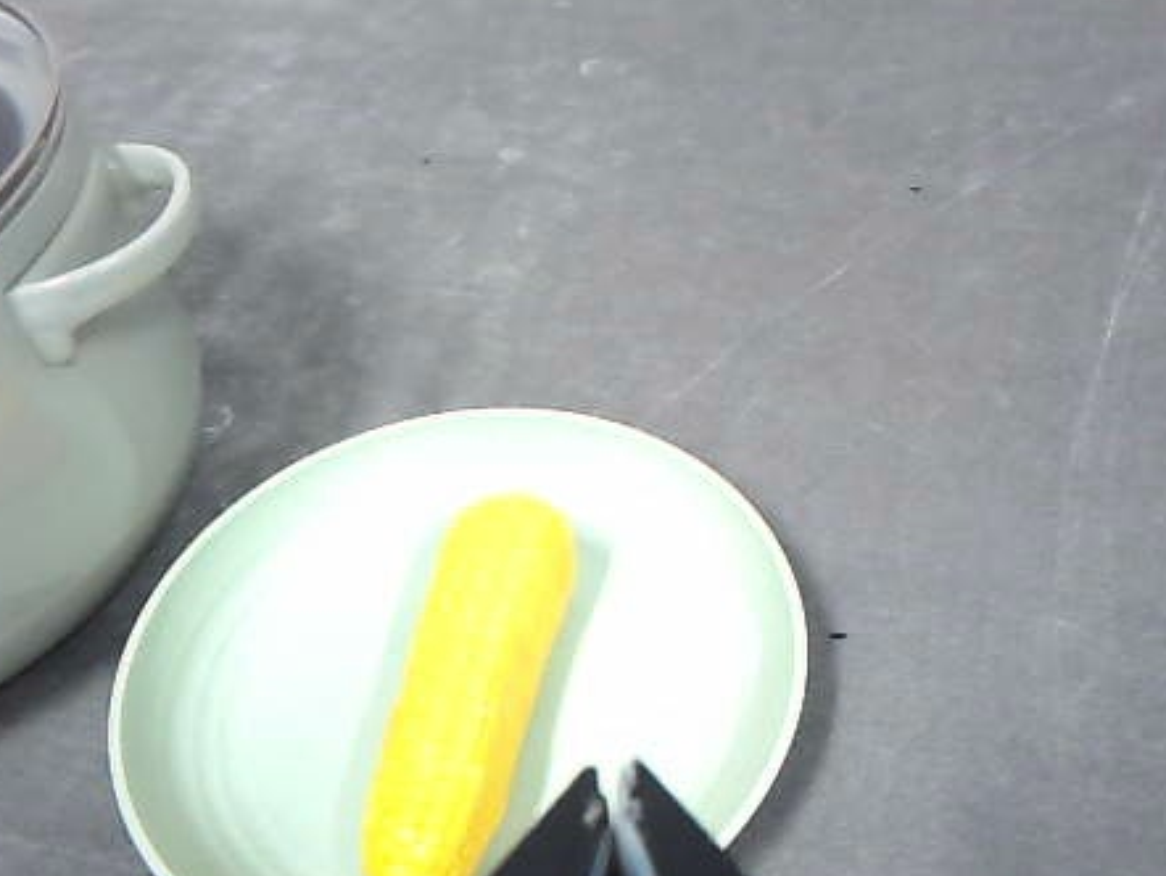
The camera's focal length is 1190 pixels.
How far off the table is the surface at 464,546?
4.1 cm

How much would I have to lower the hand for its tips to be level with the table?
18.1 cm

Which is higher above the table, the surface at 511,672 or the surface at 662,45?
the surface at 511,672

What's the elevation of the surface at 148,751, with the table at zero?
1.8 cm

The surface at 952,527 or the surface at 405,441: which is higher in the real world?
the surface at 405,441

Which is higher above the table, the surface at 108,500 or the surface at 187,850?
the surface at 108,500

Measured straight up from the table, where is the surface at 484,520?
4.1 cm

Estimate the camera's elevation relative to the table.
30.0 cm

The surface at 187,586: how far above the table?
2.4 cm

